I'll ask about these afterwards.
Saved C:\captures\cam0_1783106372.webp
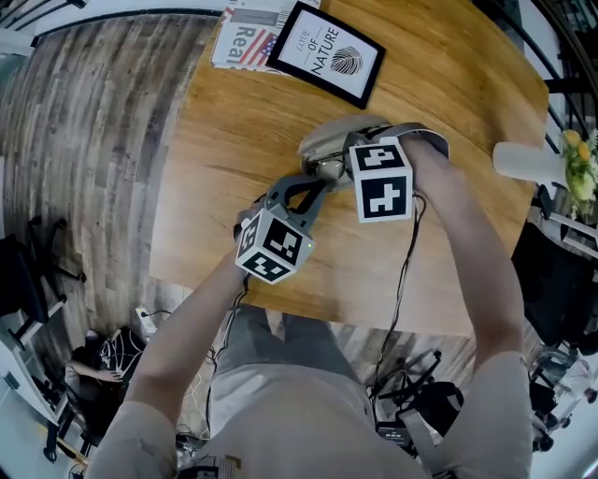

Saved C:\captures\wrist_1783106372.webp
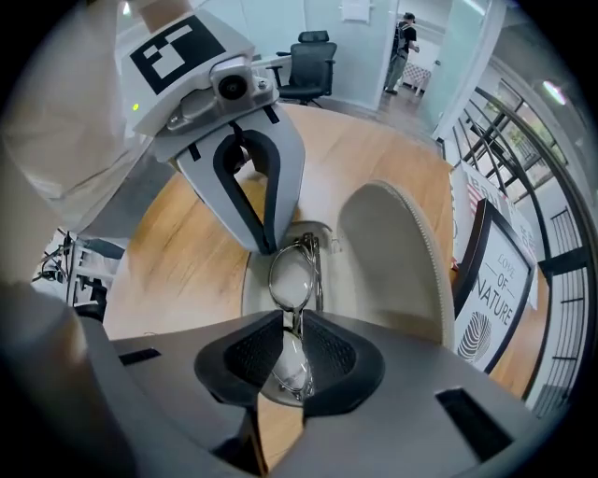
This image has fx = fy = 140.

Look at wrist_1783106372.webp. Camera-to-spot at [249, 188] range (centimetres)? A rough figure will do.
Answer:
approximately 20 cm
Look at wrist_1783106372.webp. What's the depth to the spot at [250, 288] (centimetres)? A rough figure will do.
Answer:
approximately 14 cm
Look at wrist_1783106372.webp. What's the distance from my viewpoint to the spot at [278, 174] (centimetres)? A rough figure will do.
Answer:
approximately 10 cm
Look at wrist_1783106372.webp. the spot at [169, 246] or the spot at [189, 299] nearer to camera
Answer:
the spot at [189, 299]
